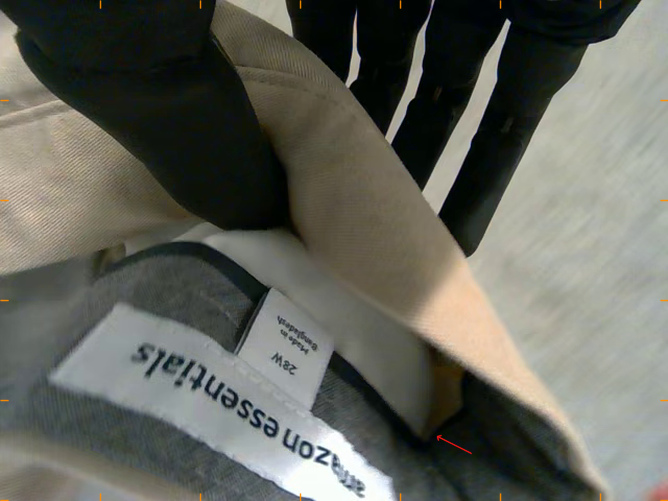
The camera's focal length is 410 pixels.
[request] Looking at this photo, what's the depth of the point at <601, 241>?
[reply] 52.4cm
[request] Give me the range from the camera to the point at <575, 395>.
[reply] 55.4cm
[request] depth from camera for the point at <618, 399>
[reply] 53.5cm
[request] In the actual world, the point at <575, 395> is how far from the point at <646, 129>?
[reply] 35.2cm
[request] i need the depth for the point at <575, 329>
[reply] 54.6cm
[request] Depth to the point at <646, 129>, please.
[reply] 49.4cm
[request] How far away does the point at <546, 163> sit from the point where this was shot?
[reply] 53.9cm
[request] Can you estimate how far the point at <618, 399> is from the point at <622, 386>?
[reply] 1.8cm
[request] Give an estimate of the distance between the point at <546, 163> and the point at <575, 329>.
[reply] 22.5cm
